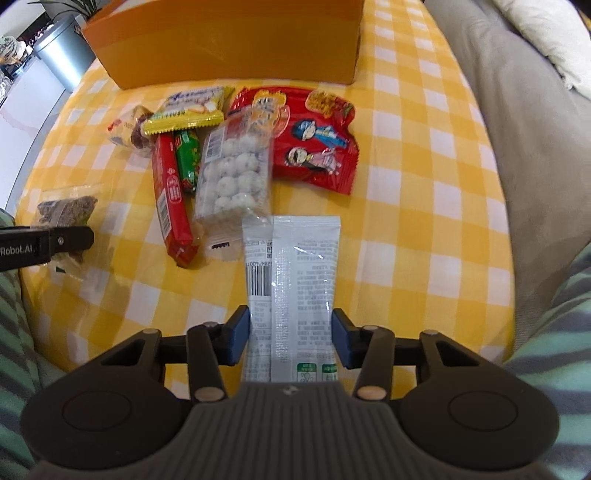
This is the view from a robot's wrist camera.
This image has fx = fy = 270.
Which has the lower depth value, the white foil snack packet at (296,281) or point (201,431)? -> Point (201,431)
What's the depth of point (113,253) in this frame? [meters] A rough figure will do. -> 0.20 meters
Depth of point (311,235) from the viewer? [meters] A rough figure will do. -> 0.15 meters
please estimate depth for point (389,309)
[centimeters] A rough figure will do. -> 18 centimeters
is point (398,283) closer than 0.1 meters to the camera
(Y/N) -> N
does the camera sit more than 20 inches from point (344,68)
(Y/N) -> N
